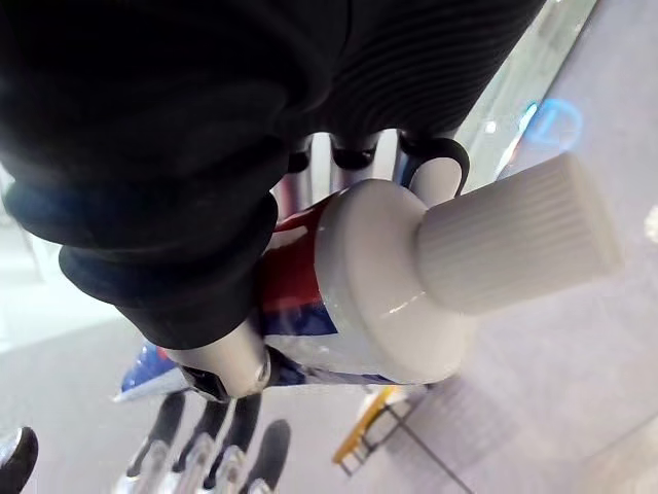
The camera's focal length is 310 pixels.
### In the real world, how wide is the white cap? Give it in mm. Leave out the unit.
24

